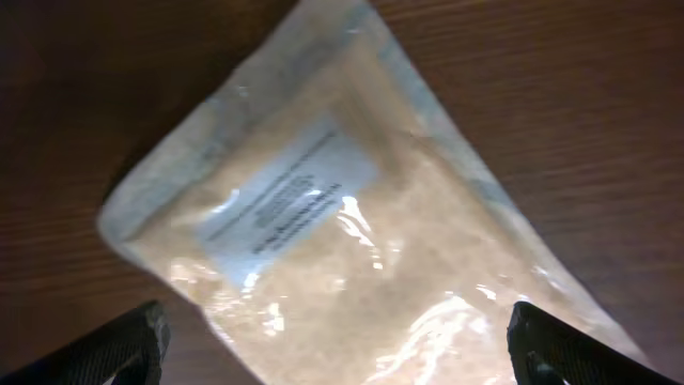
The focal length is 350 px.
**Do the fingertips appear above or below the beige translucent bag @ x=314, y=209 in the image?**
below

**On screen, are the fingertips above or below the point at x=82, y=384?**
above

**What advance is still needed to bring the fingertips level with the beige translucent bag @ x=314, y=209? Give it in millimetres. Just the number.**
56

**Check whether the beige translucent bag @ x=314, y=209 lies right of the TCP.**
no

